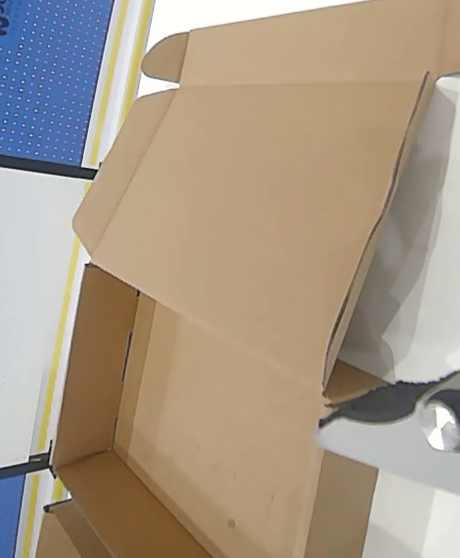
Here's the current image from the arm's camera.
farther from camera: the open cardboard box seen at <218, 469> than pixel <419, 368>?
Yes.
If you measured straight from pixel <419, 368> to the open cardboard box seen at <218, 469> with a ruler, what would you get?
Approx. 21.7 cm.
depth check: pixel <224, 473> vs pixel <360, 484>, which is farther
Pixel <224, 473>.
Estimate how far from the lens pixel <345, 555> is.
Approx. 32.2 cm.
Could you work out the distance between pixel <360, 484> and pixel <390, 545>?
Approx. 4.6 cm.
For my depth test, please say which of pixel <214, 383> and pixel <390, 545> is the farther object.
Pixel <214, 383>.
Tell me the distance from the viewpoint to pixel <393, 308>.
Approx. 31.2 cm.
